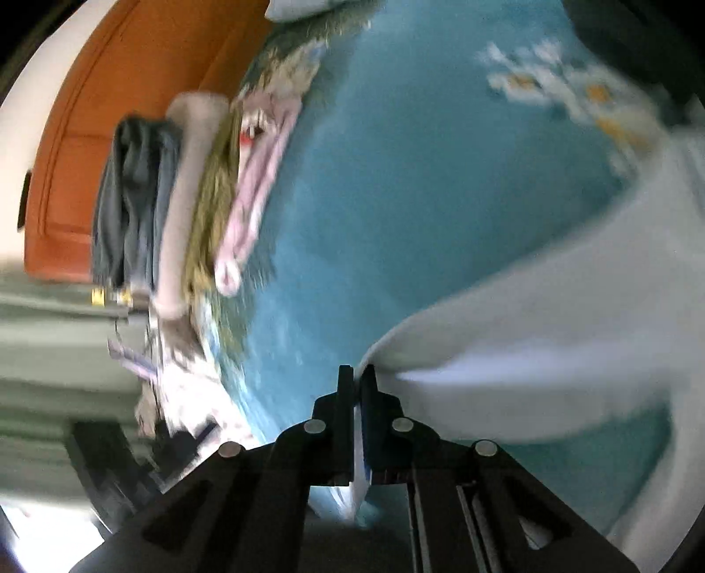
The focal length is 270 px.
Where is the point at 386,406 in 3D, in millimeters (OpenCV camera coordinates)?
(12, 37, 91)

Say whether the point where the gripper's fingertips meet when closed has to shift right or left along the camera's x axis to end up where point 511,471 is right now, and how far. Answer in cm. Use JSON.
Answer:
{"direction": "right", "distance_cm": 4.1}

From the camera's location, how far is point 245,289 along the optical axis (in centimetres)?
36.0

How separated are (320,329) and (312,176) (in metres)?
0.168

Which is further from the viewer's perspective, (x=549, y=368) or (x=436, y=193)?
(x=436, y=193)

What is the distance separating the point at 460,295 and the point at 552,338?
68 mm

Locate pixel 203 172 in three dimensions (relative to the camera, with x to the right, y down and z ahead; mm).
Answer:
(-174, -152, 263)

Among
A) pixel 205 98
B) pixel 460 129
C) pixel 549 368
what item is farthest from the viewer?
pixel 205 98

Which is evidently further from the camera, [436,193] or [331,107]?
[331,107]

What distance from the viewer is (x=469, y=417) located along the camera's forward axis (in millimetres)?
140

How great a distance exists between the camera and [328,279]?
25.2 centimetres

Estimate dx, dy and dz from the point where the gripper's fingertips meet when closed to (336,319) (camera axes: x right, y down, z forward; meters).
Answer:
(-0.014, -0.020, 0.112)

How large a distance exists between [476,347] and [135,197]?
1.221ft

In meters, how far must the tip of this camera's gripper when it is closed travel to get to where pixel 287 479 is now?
0.075

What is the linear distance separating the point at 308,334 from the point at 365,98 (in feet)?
0.855

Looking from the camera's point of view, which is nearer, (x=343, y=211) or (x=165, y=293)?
(x=343, y=211)

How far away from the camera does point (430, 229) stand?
187 millimetres

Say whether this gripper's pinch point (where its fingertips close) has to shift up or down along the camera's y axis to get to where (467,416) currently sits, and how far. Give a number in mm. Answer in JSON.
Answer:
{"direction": "down", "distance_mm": 31}

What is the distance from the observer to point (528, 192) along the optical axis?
13.8cm

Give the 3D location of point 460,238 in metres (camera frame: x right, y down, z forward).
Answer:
(0.074, -0.042, 0.171)

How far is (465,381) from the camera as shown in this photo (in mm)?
142

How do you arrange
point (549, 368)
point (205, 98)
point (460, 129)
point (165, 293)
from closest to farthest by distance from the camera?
point (549, 368), point (460, 129), point (205, 98), point (165, 293)

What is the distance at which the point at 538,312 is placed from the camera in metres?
0.126

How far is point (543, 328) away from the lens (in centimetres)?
12.3

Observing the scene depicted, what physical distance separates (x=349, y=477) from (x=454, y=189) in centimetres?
18.5

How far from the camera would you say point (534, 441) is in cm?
12.0

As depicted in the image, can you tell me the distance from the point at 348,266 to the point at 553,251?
0.538 feet
